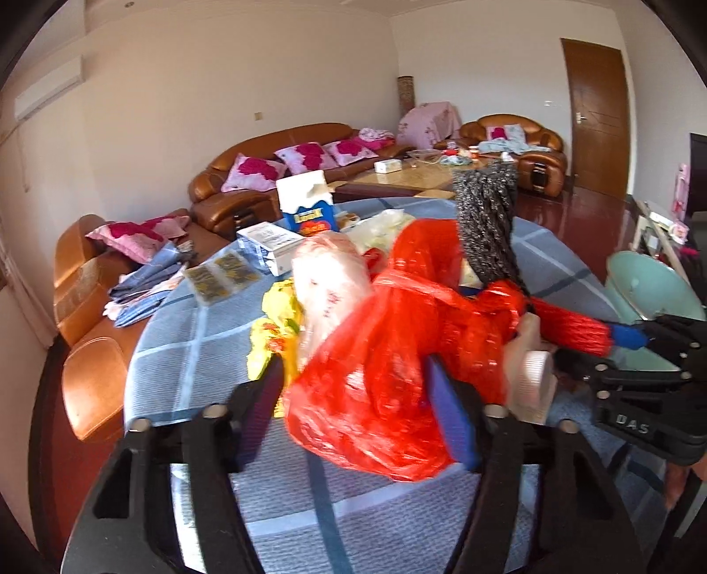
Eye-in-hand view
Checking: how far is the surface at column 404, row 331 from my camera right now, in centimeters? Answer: 11.1
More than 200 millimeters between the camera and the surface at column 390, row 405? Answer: No
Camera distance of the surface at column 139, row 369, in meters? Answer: 0.220
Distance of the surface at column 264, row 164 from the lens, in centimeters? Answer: 202.9
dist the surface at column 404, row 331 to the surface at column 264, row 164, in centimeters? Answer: 232.7
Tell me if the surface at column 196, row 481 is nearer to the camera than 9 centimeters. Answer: Yes
